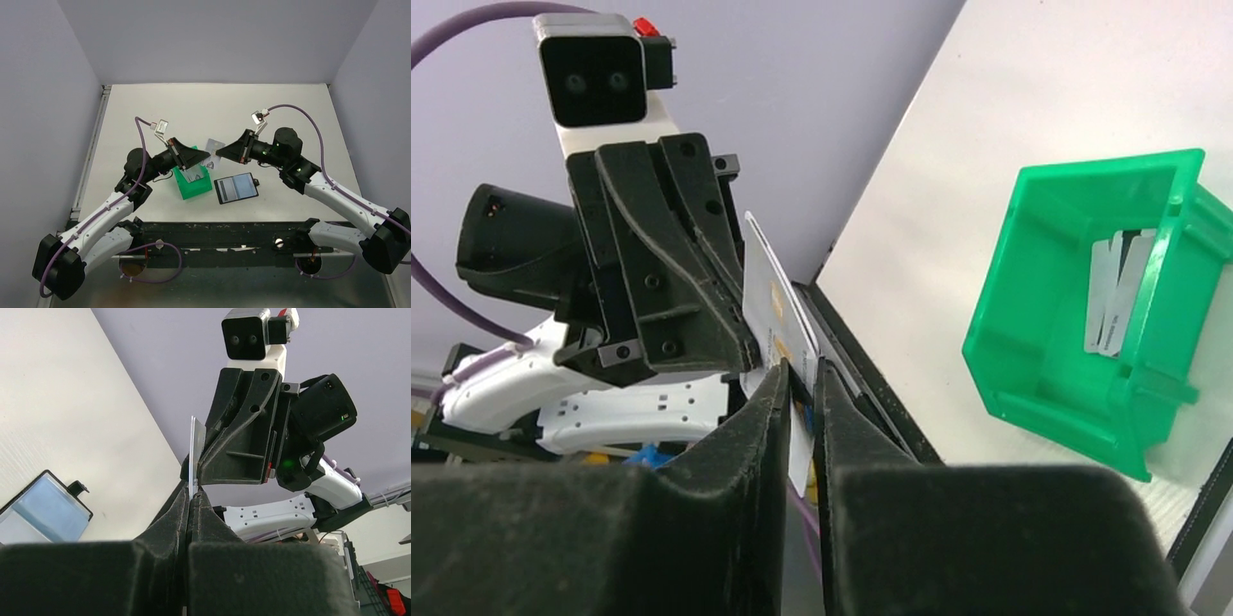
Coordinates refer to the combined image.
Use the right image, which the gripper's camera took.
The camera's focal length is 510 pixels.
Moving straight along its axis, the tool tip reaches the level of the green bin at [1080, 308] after 6.4 inches.
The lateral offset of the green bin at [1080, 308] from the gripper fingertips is 7.8 inches to the right.
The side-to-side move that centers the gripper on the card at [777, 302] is 0.3 inches to the left.
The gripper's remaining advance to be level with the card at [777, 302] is 0.5 inches.
